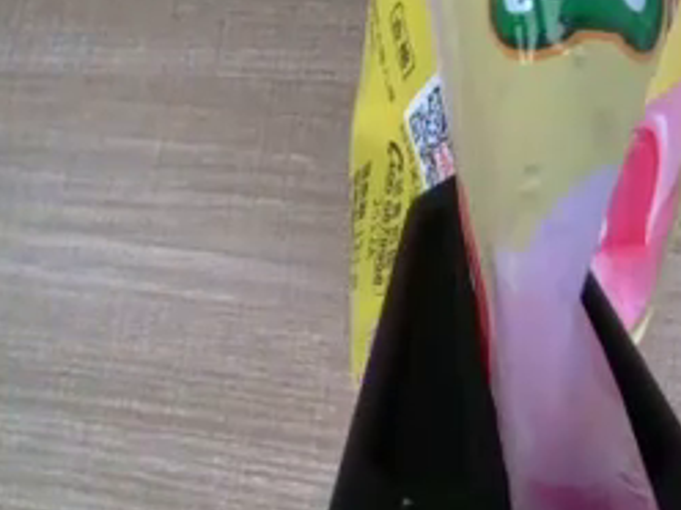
Give the depth of the point at (177, 261) relative to the camera. [inches] 9.2
Depth reading at the point at (138, 483)? [inches] 8.7
How far back from the lens is the point at (237, 124)? [inches] 9.4
how far away is the point at (124, 220) from the camera in this shot
[inches] 9.4
How far away does the point at (182, 360) sit from the point where this was shot? [inches] 8.9
How far off is the point at (81, 440) from whoever took this picture? [inches] 8.9
